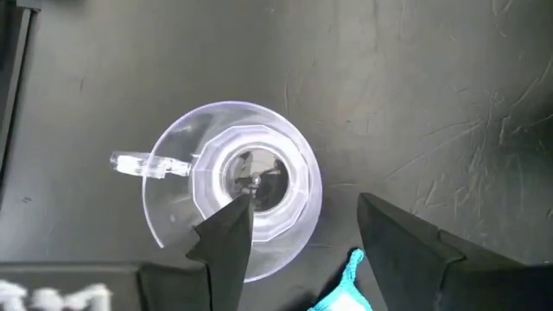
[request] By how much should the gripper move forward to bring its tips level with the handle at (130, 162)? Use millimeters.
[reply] 20 mm
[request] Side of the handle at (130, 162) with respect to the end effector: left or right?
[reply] left
